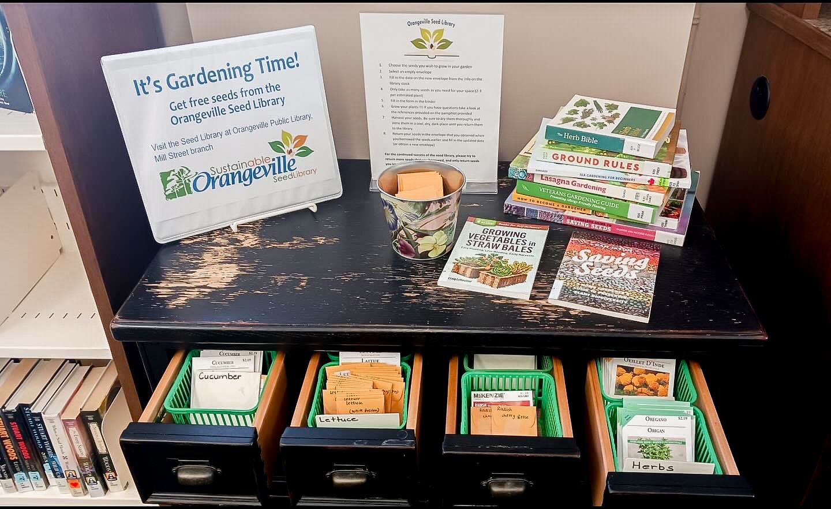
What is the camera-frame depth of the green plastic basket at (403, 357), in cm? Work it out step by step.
Edges: (325, 357), (411, 358)
Real span parallel to the image plane ≈ 14.0 cm
Span in pixels = √((411 - 325)² + (358 - 357)²) = 86 px
Focal length ≈ 660 px
Distance = focal length · real span / span in pixels = 660 · 14.0 / 86 = 107.4 cm
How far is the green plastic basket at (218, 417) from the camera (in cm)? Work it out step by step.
Edges: (165, 411), (276, 353)
Real span parallel to the image plane ≈ 19.7 cm
Span in pixels = √((276 - 165)² + (411 - 353)²) = 125 px
Distance = focal length · real span / span in pixels = 660 · 19.7 / 125 = 104.0 cm
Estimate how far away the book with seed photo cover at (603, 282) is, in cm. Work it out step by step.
Edges: (557, 268), (654, 287)
Real span parallel to the image plane ≈ 15.5 cm
Span in pixels = √((654 - 557)² + (287 - 268)²) = 99 px
Distance = focal length · real span / span in pixels = 660 · 15.5 / 99 = 103.3 cm
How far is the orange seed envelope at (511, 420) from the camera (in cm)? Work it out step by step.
Edges: (491, 420), (537, 421)
Real span parallel to the image plane ≈ 6.9 cm
Span in pixels = √((537 - 491)² + (421 - 420)²) = 46 px
Distance = focal length · real span / span in pixels = 660 · 6.9 / 46 = 99.0 cm
